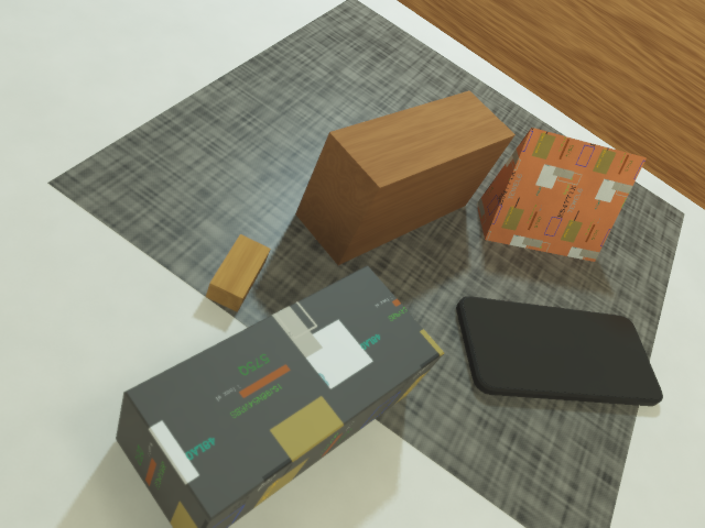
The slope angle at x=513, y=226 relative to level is 65 degrees.
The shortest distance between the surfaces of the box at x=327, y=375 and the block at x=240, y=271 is 3 cm.
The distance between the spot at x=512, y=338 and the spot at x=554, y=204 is 12 cm.
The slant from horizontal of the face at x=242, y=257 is 0 degrees.
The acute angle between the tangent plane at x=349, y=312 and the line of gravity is 90 degrees.
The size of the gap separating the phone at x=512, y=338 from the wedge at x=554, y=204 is 6 cm.
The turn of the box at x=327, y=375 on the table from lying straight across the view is 42 degrees.
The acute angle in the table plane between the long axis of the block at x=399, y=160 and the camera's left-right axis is 40 degrees.
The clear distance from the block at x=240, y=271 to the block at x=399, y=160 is 4 cm.
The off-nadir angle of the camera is 43 degrees.
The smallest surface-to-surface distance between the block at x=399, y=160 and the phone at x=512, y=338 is 6 cm.
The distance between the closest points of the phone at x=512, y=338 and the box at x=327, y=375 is 5 cm.
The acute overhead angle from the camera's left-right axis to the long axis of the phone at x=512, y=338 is 6 degrees.
